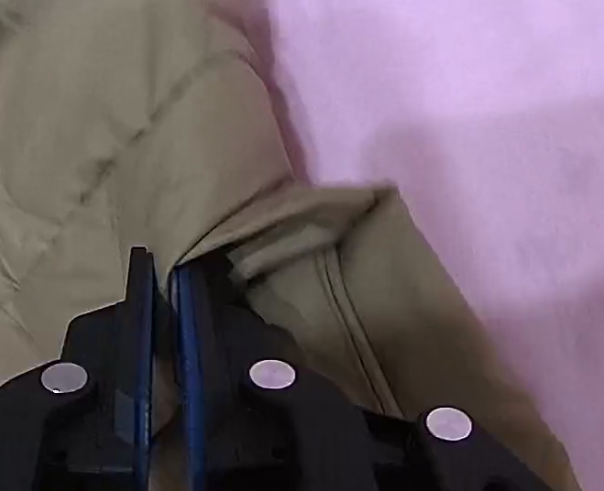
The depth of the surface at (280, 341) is 9.7 centimetres.
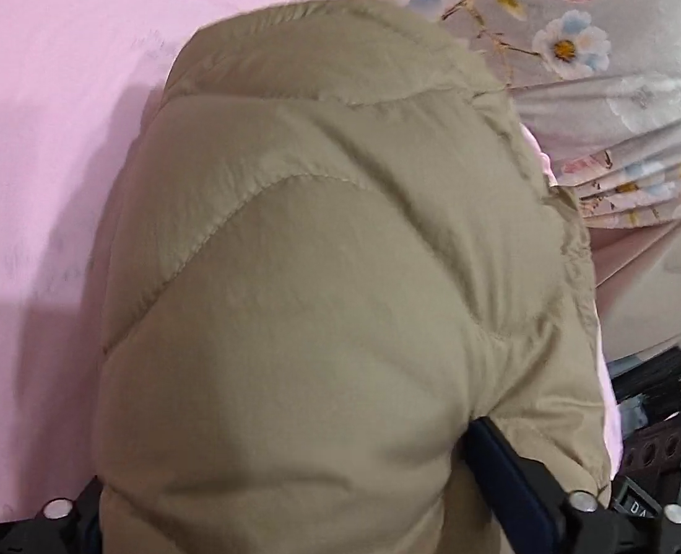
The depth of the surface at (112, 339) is 8.3 centimetres.
